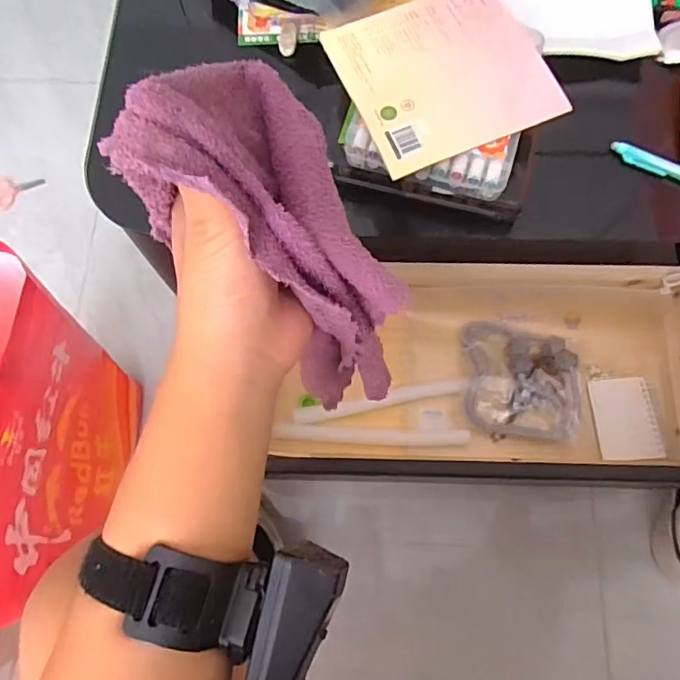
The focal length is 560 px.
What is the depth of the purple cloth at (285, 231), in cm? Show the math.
Edge pixels: (166, 72), (377, 399)
Actual size ≈ 19.0 cm
Apparent size = √((377 - 166)² + (399 - 72)²) = 389 px
Depth = focal length · actual size / apparent size = 560 · 19.0 / 389 = 27.4 cm
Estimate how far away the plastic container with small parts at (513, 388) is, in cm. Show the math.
Edge pixels: (464, 395), (581, 395)
Actual size ≈ 14.7 cm
Apparent size = 581 - 464 = 117 px
Depth = focal length · actual size / apparent size = 560 · 14.7 / 117 = 70.4 cm
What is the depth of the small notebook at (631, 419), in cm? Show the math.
Edge pixels: (617, 377), (634, 461)
Actual size ≈ 10.7 cm
Apparent size = √((634 - 617)² + (461 - 377)²) = 86 px
Depth = focal length · actual size / apparent size = 560 · 10.7 / 86 = 69.7 cm
